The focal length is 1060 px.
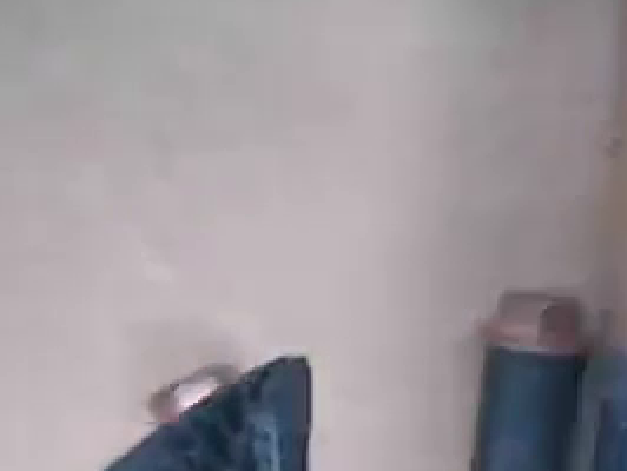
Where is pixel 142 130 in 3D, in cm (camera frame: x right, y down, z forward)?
(-3.3, -2.1, 21.4)

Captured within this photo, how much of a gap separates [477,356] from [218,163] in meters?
0.06

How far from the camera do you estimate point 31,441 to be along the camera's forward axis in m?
0.22

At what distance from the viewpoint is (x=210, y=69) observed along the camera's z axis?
0.693 ft

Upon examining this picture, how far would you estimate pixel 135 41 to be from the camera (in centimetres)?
21.4

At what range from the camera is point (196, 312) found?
0.21 meters

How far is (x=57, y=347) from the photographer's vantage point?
218 millimetres

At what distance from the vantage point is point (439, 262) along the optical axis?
202 millimetres

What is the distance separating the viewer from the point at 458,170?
0.661ft

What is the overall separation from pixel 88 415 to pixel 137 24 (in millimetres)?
77

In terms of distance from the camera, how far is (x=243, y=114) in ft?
0.69

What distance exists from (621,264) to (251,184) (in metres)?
0.07

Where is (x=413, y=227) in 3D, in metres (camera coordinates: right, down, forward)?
(0.019, -0.002, 0.203)

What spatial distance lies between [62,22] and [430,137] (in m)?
0.08

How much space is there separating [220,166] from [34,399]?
5.9 centimetres

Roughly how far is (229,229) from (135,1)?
49mm

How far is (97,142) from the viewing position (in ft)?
0.71

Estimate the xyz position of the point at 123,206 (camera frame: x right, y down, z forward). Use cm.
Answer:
(-3.7, -0.6, 21.5)
